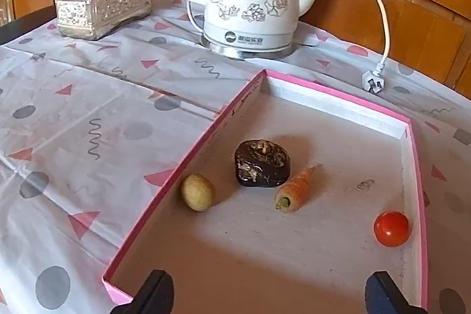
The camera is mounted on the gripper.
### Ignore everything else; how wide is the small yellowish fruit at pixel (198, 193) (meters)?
0.027 meters

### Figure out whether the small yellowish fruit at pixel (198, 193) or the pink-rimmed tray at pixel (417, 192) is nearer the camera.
the small yellowish fruit

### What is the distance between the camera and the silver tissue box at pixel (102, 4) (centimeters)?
41.1 centimeters

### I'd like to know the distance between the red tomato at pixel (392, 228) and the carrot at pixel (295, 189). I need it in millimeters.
79 millimeters

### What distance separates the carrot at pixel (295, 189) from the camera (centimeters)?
23.4 centimeters

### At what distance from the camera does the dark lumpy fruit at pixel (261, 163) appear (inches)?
9.6 inches

